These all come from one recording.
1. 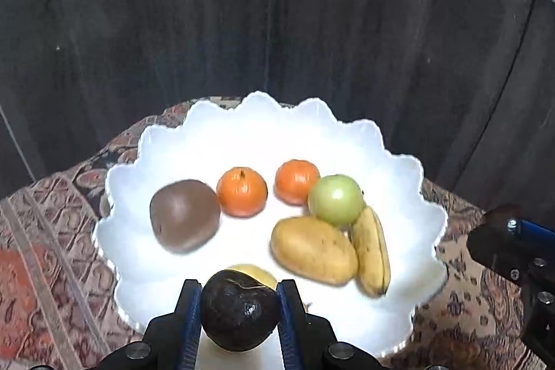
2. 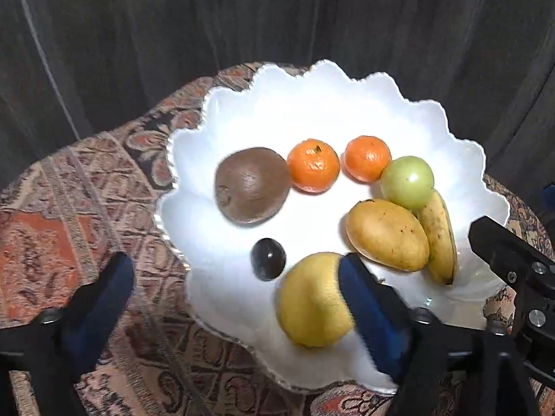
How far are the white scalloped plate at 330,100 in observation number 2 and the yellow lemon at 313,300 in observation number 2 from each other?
Roughly 20.2 centimeters.

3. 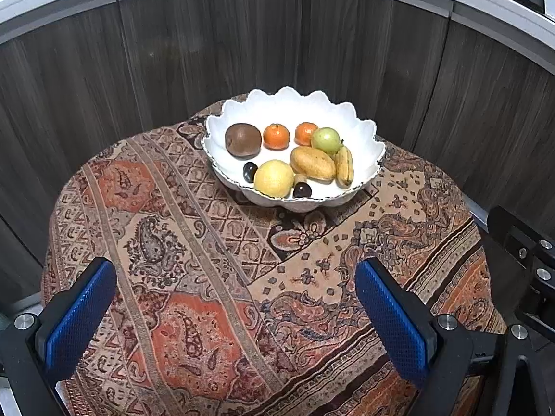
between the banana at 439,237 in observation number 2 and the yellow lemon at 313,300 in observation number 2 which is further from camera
The banana sits farther back.

